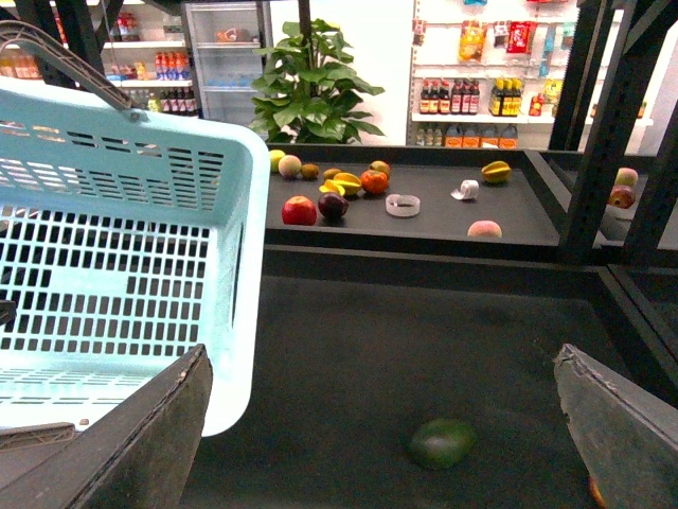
(1) Measure the straight-line distance from the dark green fruit at x=443, y=442 to the basket at x=117, y=265.
[a] 0.47 metres [b] 0.94 metres
Solution: a
(2) For a 0.059 metres opening, is the dark green fruit at x=443, y=442 narrow enough?
[a] No [b] Yes
Solution: a
(3) From this vantage point, how far off is the dark green fruit at x=443, y=442?
[a] 0.53 metres [b] 1.63 metres [c] 2.84 metres [d] 0.93 metres
Solution: a
